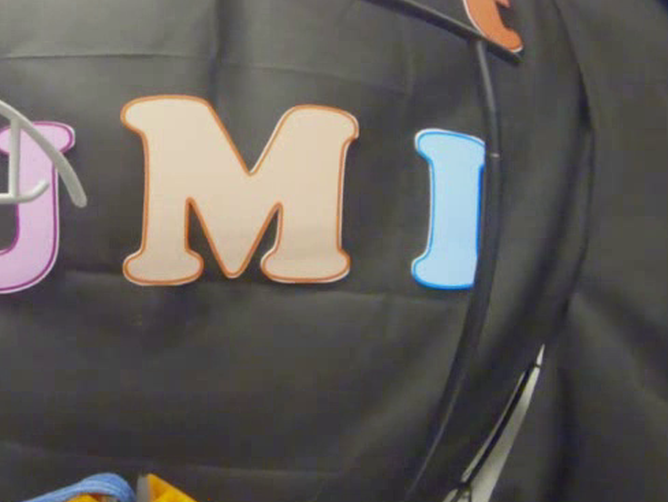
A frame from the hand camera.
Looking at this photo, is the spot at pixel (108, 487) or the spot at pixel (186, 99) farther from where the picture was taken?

The spot at pixel (186, 99).

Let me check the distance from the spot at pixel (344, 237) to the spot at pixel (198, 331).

28.4 centimeters.

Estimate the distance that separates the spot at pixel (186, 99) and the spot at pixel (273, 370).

49.3 centimeters.

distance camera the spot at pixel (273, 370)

68.5 centimeters.

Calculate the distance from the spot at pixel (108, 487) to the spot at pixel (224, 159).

57.0 centimeters.

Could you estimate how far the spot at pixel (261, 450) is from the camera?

69.5 centimeters.

